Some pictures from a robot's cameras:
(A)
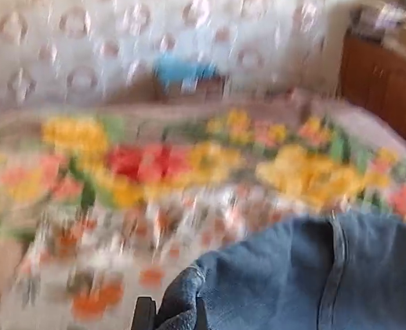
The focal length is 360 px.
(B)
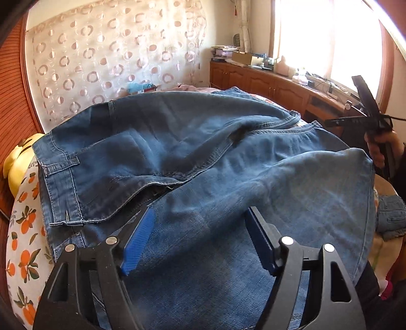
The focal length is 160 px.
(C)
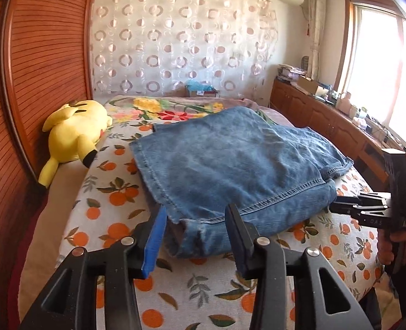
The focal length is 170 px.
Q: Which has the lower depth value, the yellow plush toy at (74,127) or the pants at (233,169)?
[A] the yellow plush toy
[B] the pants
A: B
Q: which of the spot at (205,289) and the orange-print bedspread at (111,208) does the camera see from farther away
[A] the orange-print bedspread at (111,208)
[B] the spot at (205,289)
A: A
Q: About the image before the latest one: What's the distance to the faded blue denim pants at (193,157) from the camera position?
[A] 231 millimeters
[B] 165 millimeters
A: B
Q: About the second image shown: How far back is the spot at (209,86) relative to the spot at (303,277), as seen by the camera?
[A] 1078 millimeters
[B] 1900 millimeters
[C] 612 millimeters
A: B
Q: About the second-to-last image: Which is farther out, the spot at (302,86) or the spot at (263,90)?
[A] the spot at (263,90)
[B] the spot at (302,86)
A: A
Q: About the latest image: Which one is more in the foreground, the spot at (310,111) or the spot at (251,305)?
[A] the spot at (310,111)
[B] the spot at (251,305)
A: B
